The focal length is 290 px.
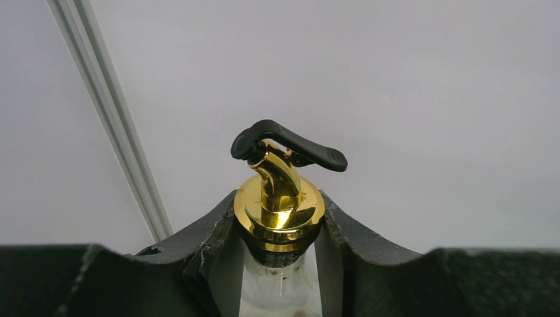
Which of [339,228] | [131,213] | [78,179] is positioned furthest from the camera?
[131,213]

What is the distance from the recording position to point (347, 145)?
35.5 centimetres

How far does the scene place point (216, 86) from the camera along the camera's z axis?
0.368 metres

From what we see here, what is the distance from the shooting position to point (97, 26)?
0.364m

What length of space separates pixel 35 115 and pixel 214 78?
0.722 ft

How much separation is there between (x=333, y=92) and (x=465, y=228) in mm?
248

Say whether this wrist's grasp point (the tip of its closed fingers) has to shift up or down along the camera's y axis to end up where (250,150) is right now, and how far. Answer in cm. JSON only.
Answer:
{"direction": "up", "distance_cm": 2.2}

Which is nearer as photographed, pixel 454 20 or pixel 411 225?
pixel 454 20

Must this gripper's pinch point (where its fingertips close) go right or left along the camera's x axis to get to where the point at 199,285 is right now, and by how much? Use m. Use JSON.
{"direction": "left", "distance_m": 0.016}

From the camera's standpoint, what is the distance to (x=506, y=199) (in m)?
0.324

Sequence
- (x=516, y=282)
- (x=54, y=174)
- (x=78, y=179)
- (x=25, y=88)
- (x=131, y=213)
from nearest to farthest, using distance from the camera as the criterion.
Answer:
(x=516, y=282), (x=25, y=88), (x=54, y=174), (x=78, y=179), (x=131, y=213)

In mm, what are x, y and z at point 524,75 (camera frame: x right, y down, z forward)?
(215, -76, 253)

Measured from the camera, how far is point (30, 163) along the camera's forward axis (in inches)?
13.80

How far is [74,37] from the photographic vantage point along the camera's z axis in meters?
0.354

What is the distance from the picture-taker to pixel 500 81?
0.262m

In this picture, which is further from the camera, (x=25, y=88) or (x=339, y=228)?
(x=25, y=88)

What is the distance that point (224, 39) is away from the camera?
1.077 ft

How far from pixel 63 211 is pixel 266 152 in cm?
44.0

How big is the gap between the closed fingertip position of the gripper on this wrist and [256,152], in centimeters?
5.7

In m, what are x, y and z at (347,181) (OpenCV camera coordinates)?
(0.086, 0.027, 0.388)

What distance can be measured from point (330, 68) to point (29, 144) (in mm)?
370

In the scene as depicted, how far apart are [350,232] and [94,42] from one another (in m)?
0.425

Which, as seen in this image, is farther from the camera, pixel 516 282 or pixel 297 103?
pixel 297 103

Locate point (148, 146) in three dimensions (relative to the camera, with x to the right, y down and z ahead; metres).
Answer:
(-0.228, -0.025, 0.480)

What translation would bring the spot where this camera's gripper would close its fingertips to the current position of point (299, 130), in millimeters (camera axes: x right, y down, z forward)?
(21, -57, 216)

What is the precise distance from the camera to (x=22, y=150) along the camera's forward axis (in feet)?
1.109

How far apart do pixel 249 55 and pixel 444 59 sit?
0.664ft
